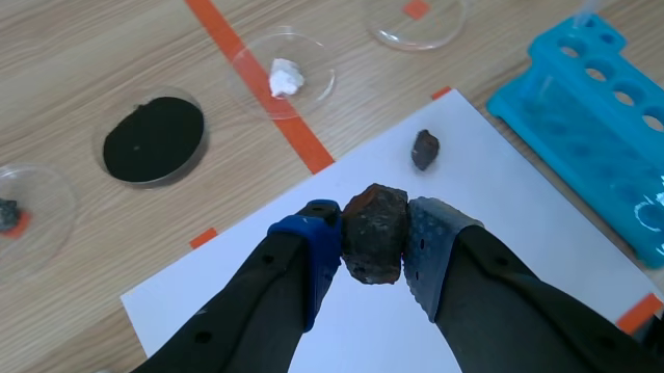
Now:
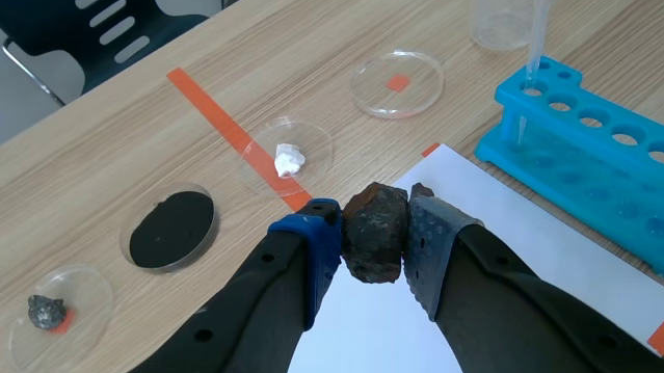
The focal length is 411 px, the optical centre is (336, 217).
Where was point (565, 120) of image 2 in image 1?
[598, 90]
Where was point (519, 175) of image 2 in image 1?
[529, 137]
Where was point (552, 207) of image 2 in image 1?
[554, 176]
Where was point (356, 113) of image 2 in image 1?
[366, 36]
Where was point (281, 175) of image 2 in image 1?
[275, 94]
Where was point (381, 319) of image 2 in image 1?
hidden
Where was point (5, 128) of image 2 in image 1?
out of view
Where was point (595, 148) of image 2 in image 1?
[623, 127]
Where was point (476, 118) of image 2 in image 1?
[494, 66]
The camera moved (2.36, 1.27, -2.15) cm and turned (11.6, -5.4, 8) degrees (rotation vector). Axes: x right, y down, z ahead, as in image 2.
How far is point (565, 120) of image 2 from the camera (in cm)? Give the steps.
In image 1: (598, 90)
Lens distortion: small
Corrected for the turn = (598, 90) rotated by (-11.6, 5.4, -8) degrees = (625, 134)
Parallax in x = 625 − 565 = 60 px
Pixels from centre = 625 − 336 = 289 px
Depth = (focal length × move right − pixels from centre × move ahead) ÷ parallax = (411 × 2.36 − 289 × (-2.15)) ÷ 60 = (969.96 − (-621.35)) ÷ 60 = 1591.31 ÷ 60 = 26.5 cm
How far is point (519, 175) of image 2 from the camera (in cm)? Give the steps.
In image 1: (529, 137)
Lens distortion: small
Corrected for the turn = (529, 137) rotated by (-11.6, 5.4, -8) degrees = (565, 190)
Parallax in x = 565 − 519 = 46 px
Pixels from centre = 565 − 336 = 229 px
Depth = (focal length × move right − pixels from centre × move ahead) ÷ parallax = (411 × 2.36 − 229 × (-2.15)) ÷ 46 = (969.96 − (-492.35)) ÷ 46 = 1462.31 ÷ 46 = 31.8 cm
